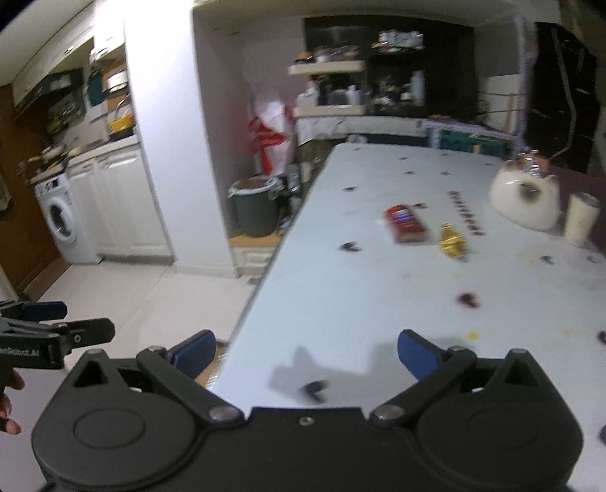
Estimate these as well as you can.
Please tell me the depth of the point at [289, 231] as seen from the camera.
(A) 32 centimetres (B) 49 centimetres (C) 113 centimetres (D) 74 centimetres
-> (B) 49 centimetres
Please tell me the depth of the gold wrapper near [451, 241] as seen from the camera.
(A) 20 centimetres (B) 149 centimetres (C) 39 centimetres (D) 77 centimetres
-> (C) 39 centimetres
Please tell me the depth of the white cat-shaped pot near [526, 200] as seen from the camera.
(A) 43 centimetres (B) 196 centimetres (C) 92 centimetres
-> (A) 43 centimetres
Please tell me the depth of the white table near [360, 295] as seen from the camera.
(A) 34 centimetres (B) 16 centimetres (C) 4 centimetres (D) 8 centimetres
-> (A) 34 centimetres
